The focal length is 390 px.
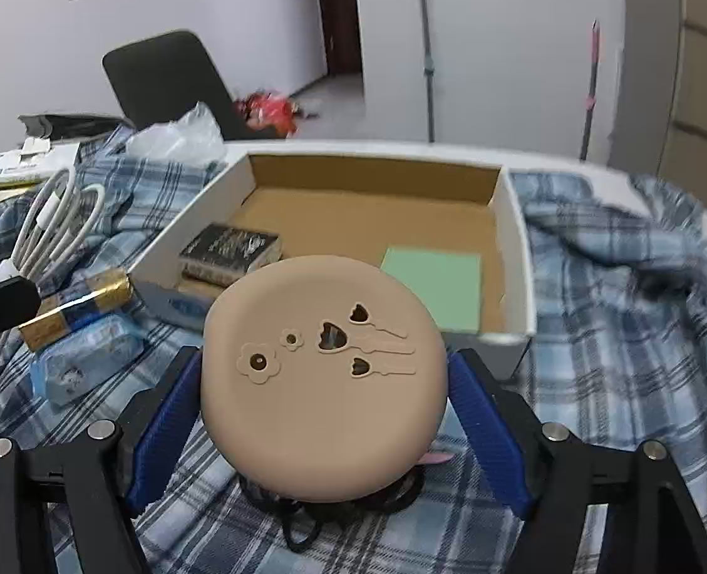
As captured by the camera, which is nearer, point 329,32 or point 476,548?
point 476,548

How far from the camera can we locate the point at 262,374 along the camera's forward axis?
0.354 feet

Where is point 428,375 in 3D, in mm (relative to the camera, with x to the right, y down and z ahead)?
(23, 27, 114)

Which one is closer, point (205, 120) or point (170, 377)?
point (170, 377)

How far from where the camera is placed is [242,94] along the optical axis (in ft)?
8.385

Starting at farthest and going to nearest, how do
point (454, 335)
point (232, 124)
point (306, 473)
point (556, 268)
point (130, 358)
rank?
1. point (232, 124)
2. point (556, 268)
3. point (130, 358)
4. point (454, 335)
5. point (306, 473)

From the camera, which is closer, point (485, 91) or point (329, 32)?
point (485, 91)

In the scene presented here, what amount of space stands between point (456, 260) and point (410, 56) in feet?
3.937

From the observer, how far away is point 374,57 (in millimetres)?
1210

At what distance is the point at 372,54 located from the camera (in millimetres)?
1205

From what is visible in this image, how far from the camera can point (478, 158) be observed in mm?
416

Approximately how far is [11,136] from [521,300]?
5.970 ft

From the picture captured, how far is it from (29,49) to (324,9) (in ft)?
10.715

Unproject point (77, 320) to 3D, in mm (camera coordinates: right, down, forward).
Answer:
(-175, 26, 199)

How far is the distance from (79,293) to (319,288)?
7.50 inches

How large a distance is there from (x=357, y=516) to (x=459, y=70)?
4.460 feet

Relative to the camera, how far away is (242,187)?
343 mm

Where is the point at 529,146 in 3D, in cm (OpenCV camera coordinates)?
(65.6, -49.5, 124.0)

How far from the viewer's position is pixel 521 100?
1.143 meters

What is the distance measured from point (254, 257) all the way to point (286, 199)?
0.111 meters

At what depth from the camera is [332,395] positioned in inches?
4.30

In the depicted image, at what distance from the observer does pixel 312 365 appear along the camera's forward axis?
0.113 meters

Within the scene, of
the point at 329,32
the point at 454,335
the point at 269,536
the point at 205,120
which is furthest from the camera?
the point at 329,32
